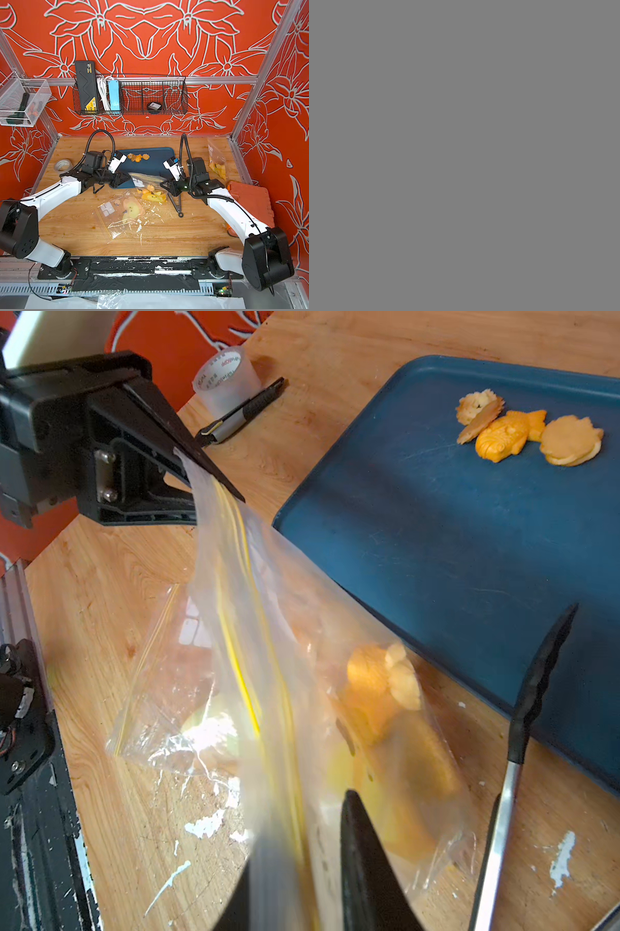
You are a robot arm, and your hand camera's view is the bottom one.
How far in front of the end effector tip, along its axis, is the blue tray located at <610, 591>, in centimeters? About 15.5 centimeters along the axis.
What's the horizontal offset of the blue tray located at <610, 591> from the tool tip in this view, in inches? That's 7.7 inches to the right.
